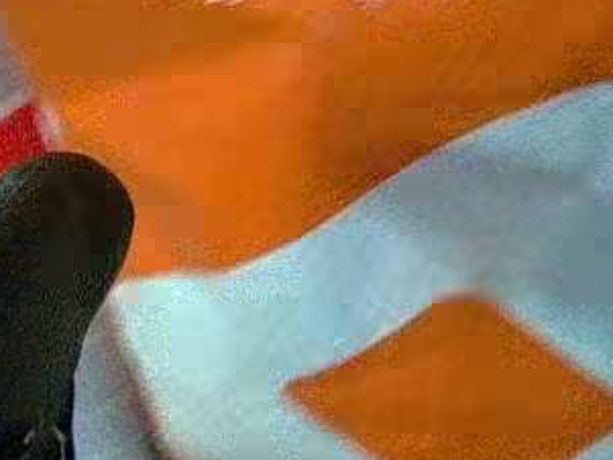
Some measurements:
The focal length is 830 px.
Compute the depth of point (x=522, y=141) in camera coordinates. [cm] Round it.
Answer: 17 centimetres
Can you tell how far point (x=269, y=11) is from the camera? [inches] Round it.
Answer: 6 inches
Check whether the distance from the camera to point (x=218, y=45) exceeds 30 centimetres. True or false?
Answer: false
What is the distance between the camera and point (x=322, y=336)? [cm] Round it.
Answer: 19 centimetres
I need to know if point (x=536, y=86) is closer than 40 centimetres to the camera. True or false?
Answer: true
